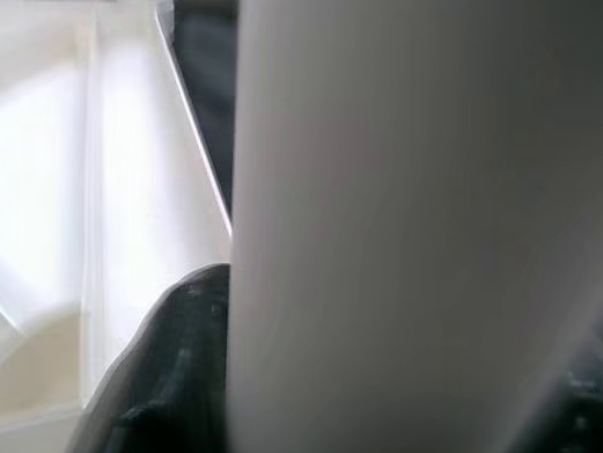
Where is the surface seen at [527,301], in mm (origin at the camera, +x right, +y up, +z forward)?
(31, -10, 66)

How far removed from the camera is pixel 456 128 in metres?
0.07

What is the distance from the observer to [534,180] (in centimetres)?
5.6

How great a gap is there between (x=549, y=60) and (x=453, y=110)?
0.02 meters

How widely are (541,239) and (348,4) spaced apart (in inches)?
1.49

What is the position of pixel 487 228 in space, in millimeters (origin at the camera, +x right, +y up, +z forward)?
(24, 0, 61)

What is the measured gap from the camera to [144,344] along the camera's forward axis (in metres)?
0.06

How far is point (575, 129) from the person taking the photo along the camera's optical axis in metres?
0.06

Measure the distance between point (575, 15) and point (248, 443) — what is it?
0.06 m

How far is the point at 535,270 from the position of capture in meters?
0.06

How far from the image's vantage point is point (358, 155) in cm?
8.0

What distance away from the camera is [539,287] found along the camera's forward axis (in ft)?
0.21

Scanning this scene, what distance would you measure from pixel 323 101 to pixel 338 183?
0.042 feet

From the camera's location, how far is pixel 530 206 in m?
0.06

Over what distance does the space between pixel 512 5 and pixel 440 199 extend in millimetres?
25

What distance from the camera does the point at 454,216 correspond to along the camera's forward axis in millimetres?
63

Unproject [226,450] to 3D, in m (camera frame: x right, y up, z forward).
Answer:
(-0.009, -0.028, 0.061)
